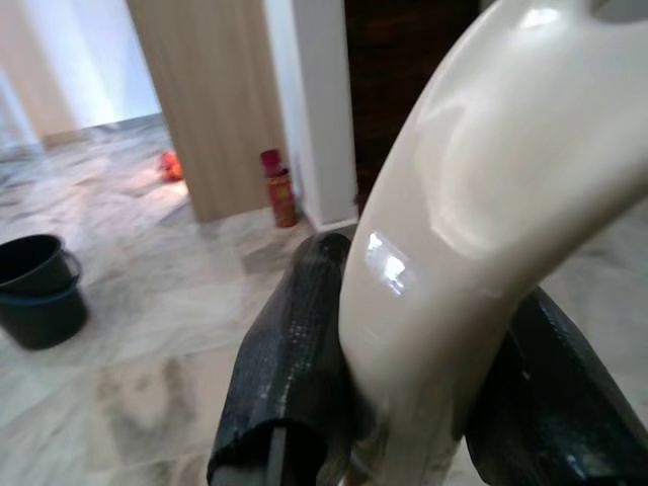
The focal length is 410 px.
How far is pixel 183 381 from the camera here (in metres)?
1.028

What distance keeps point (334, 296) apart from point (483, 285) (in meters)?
0.022

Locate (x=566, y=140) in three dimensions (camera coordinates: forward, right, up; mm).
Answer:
(50, 30, 12)

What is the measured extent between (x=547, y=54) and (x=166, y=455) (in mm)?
1035

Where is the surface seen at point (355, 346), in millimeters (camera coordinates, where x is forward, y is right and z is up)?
(60, 5, -16)

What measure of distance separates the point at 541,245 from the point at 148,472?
3.360 feet

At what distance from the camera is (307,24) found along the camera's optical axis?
1.036m

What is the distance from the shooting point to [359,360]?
5.9cm

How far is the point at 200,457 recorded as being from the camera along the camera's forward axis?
0.878 metres

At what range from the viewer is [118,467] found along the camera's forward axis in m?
0.875

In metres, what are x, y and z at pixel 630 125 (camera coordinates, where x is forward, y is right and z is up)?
(0.049, 0.037, 0.014)

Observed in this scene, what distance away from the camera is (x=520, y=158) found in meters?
0.053

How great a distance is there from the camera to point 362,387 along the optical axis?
0.197 feet

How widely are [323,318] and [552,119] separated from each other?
0.130 ft

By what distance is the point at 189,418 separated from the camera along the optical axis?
0.945m

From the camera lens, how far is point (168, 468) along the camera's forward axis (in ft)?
2.839
